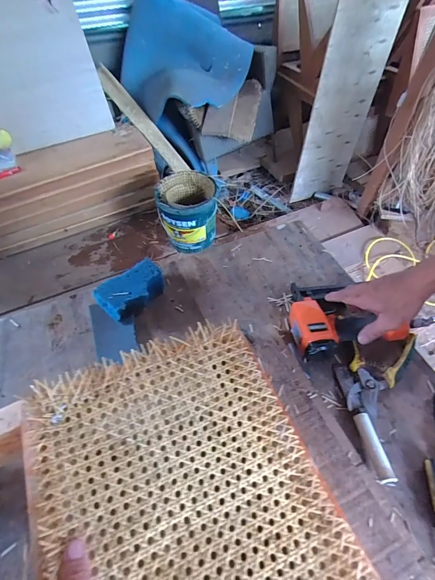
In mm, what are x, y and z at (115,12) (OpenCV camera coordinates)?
(-413, -1119, 1318)

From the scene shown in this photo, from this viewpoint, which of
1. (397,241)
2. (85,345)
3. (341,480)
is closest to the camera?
(341,480)

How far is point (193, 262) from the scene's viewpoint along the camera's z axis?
0.720m

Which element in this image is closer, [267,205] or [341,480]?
[341,480]

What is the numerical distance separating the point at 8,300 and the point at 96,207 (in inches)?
24.67

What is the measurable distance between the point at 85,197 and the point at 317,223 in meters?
1.296

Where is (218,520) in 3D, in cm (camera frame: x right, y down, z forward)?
(0.1, 25.3, 35.9)

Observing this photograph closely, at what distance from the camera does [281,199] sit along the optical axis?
7.192 feet

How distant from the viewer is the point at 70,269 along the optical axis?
5.380 ft

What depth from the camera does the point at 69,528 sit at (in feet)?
1.104

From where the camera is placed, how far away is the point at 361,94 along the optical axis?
1.923 meters

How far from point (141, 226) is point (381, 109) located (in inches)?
66.80

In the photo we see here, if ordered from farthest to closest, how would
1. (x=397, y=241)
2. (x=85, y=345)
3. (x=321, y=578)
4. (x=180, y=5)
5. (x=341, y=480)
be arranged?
1. (x=397, y=241)
2. (x=180, y=5)
3. (x=85, y=345)
4. (x=341, y=480)
5. (x=321, y=578)

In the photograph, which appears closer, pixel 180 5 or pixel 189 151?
pixel 180 5

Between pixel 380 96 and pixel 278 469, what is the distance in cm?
239.4

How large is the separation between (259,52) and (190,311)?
73.02 inches

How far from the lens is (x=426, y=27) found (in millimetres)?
1718

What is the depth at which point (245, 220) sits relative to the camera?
2.084 metres

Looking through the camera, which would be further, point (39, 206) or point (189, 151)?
point (189, 151)

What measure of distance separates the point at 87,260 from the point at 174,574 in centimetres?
153.8

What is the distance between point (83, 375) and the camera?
0.426 meters

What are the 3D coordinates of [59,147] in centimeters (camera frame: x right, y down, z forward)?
(-79.0, -71.3, 163.5)

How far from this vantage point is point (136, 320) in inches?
24.73
